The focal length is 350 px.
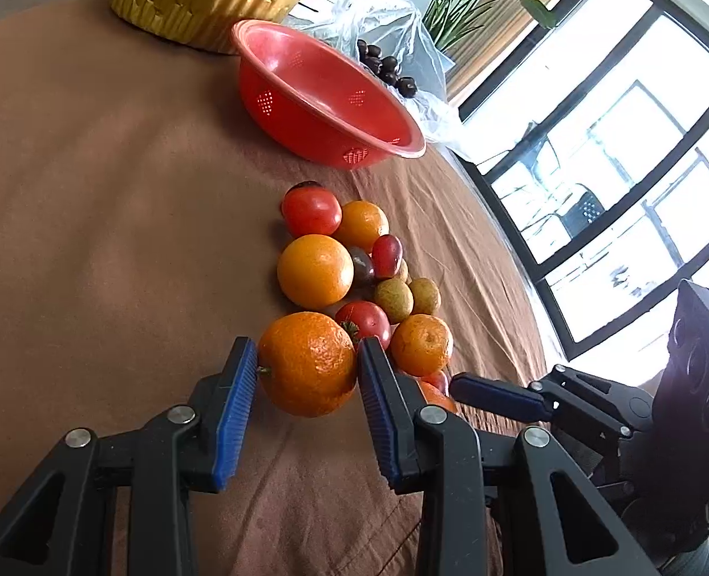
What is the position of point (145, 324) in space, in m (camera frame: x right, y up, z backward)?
(-0.084, -0.016, -0.126)

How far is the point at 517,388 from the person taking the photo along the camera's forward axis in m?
0.17

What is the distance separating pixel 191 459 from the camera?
0.215ft

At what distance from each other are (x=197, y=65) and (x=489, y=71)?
8.650 feet

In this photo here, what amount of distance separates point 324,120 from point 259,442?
0.18 m

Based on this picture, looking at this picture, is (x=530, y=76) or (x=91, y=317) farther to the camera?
(x=530, y=76)

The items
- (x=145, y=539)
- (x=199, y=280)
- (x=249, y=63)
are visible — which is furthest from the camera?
(x=249, y=63)

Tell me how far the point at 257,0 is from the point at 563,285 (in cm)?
236.9

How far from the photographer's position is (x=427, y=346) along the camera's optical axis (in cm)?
19.7

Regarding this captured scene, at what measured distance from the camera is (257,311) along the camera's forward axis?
0.17m

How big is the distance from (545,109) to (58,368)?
2.82m

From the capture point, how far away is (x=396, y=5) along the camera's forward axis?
1.241 ft

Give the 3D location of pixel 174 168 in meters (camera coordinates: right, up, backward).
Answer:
(-0.103, 0.068, -0.175)

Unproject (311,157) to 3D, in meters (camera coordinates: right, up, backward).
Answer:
(-0.031, 0.099, -0.254)

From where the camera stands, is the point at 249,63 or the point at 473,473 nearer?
the point at 473,473

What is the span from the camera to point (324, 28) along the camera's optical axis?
0.34 meters

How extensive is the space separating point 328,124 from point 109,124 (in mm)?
138

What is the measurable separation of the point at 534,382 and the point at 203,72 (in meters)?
0.34

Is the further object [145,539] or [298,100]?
[298,100]

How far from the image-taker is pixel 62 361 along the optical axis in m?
0.09

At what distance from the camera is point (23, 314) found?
0.291 ft

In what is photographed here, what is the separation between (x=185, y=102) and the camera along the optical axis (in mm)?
210

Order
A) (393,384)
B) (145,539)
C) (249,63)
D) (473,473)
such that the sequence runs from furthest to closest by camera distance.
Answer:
(249,63), (393,384), (473,473), (145,539)
